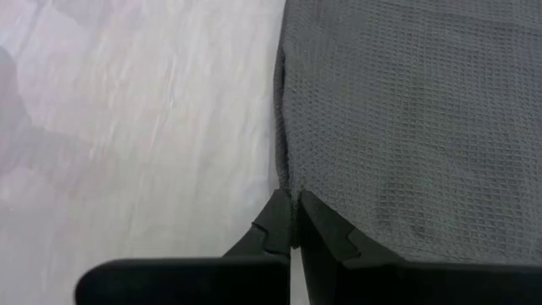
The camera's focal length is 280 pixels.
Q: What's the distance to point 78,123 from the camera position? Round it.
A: 15 centimeters.
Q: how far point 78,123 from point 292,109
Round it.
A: 12 centimeters.
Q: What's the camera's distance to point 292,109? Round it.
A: 14 centimeters.
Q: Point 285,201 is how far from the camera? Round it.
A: 9 centimeters.
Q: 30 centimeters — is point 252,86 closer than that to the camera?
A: Yep.
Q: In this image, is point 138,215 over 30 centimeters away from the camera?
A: Nope.
